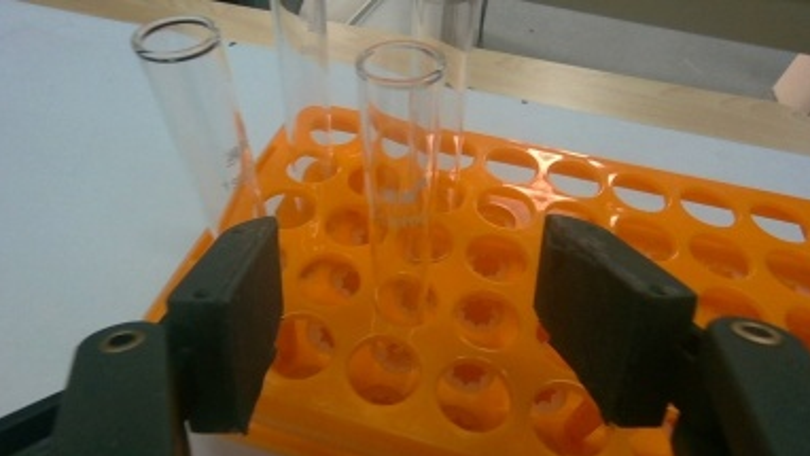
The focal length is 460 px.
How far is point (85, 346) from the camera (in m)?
0.067
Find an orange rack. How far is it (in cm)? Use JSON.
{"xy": [448, 412], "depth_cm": 11.0}
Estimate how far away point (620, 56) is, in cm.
180.7
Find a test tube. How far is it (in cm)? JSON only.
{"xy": [177, 43], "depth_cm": 8.3}
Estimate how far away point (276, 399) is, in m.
0.110
